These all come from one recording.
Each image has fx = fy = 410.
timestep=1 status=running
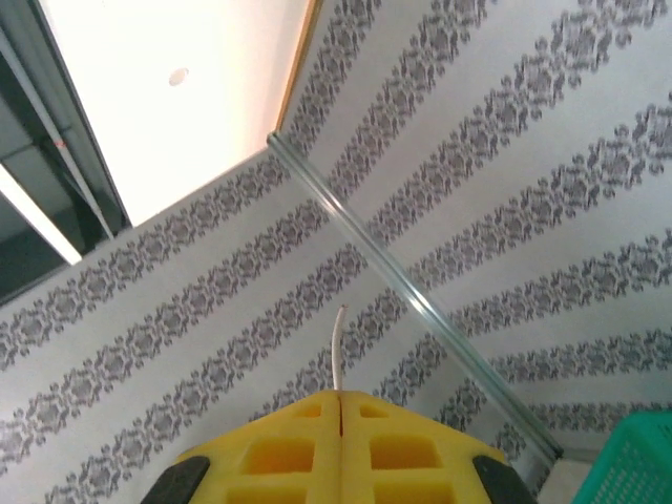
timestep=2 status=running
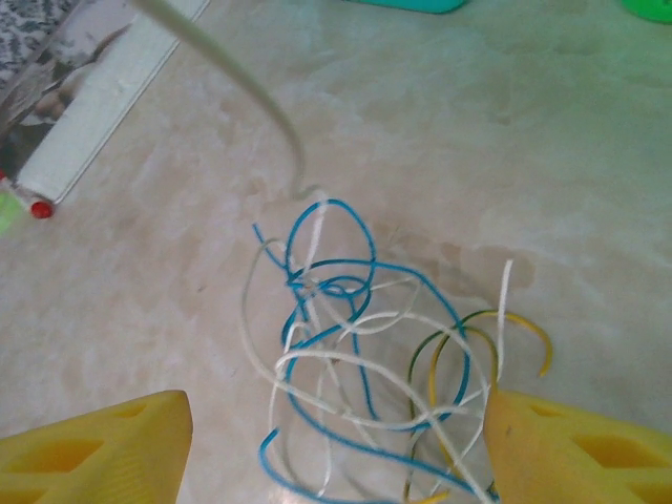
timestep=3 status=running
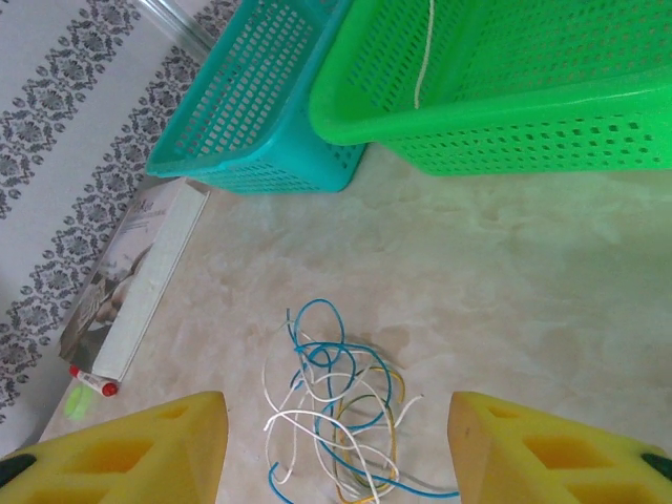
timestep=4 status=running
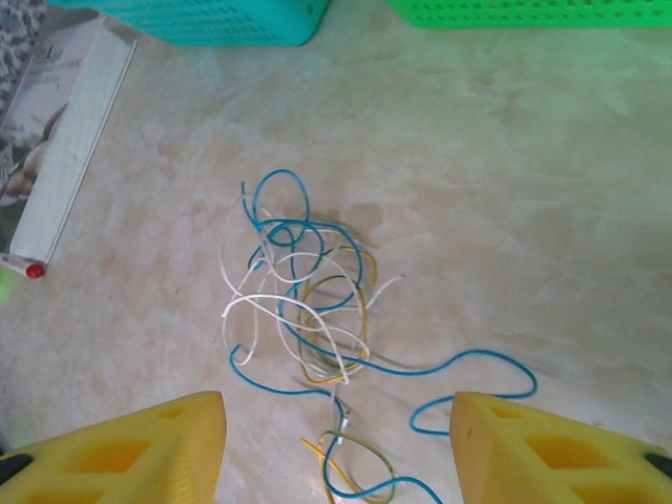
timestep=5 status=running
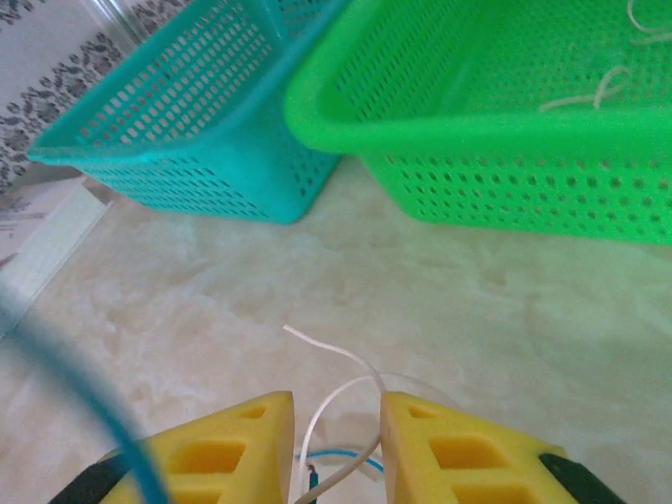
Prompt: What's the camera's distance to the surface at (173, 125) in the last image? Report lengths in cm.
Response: ~42.8 cm

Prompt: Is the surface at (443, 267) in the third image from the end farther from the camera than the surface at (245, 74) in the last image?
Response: No

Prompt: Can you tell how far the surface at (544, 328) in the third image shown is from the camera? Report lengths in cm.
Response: ~21.4 cm

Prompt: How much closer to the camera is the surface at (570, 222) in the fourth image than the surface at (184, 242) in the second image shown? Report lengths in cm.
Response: 7.6 cm

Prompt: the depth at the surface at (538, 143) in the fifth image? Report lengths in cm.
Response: ~13.1 cm

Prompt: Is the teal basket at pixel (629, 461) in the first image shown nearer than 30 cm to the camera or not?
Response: No

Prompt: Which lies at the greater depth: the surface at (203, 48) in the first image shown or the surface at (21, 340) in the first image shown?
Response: The surface at (203, 48) in the first image shown

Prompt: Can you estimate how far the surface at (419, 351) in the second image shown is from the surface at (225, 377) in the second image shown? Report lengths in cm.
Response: ~9.9 cm

